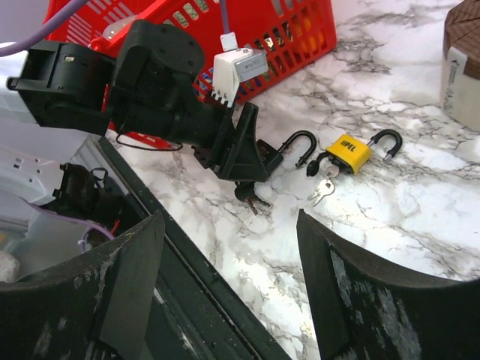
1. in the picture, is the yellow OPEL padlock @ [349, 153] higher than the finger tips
yes
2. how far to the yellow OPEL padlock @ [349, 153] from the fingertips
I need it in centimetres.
~27cm
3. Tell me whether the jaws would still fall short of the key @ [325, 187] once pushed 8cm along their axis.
yes
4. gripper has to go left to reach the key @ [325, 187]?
no
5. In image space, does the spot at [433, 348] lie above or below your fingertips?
below
